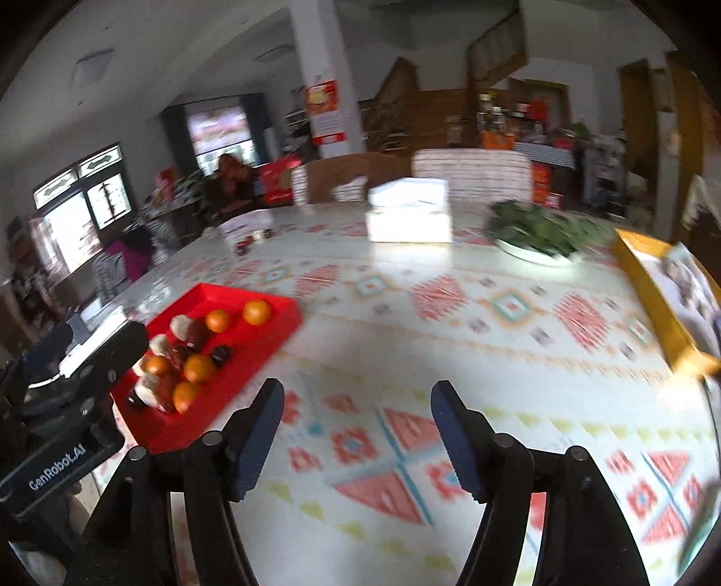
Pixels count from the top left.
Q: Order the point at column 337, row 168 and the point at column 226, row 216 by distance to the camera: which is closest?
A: The point at column 337, row 168
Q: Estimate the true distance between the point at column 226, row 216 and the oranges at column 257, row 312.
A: 3.368 meters
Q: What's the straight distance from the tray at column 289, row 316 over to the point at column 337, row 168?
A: 0.840 meters
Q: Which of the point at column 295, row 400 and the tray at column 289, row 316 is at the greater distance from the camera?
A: The tray at column 289, row 316
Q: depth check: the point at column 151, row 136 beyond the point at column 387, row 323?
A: Yes
